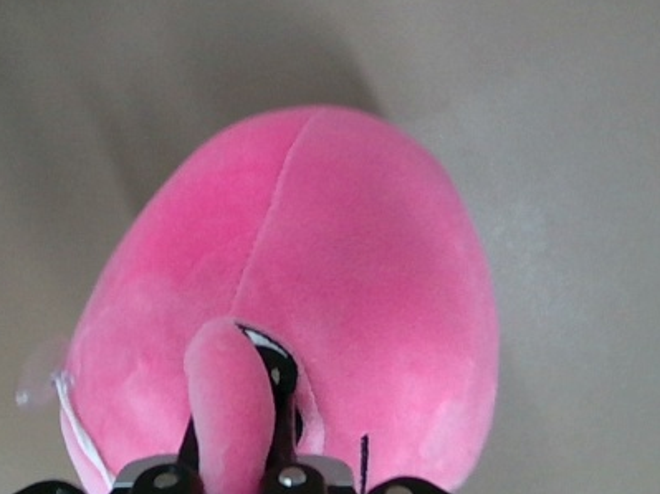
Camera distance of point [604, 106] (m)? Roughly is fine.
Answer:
0.40
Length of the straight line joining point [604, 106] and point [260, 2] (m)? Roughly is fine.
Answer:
0.23
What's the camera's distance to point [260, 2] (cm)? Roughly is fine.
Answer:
41
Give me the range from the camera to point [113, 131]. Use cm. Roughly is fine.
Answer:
43
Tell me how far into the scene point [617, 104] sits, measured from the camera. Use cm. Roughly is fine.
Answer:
40
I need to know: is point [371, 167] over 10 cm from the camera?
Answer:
Yes
